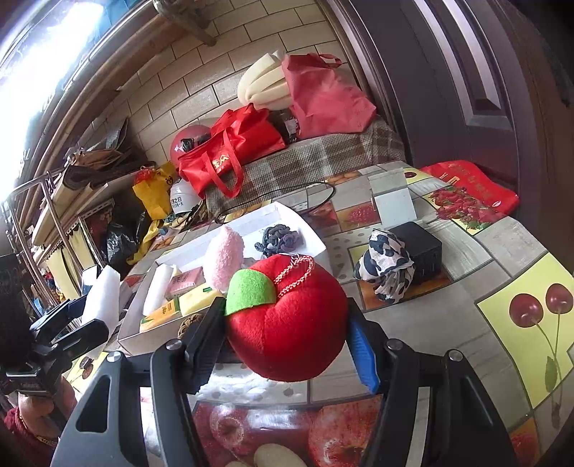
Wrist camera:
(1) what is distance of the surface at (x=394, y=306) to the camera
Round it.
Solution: About 18 centimetres from the camera.
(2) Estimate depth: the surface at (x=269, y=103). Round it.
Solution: 72 centimetres.
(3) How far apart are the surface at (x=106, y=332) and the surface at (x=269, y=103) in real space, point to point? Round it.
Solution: approx 85 centimetres
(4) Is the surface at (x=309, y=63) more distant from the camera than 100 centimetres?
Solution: no
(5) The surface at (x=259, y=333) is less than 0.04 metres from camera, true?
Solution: no
